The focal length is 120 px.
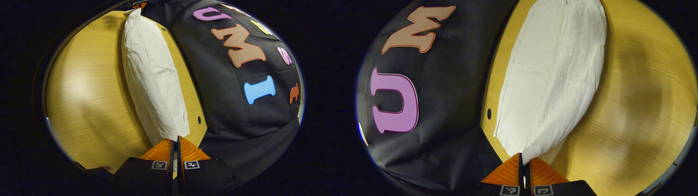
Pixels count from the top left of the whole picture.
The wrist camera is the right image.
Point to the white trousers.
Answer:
[552,71]

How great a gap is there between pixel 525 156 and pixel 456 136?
0.52m

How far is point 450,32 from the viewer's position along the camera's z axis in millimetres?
337

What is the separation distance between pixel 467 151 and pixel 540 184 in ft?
1.98

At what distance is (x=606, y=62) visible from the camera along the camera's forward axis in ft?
0.43

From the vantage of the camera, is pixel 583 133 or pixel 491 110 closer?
pixel 583 133

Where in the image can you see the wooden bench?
(642, 92)

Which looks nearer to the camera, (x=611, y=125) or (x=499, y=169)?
(x=499, y=169)

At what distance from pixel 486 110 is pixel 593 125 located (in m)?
0.48

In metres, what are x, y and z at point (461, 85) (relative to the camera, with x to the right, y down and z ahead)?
(-0.275, -0.066, 0.461)

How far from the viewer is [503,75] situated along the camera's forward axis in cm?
43.4

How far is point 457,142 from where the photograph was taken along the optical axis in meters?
0.48

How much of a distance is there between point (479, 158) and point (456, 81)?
0.49 meters

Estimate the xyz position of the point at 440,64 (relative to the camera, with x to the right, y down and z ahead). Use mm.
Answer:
(-335, -161, 360)

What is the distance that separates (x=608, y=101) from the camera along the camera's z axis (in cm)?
12.7

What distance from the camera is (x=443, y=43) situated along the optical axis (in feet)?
1.11

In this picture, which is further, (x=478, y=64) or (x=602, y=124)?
(x=478, y=64)

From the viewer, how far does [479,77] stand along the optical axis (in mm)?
517

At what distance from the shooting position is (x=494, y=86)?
0.49m
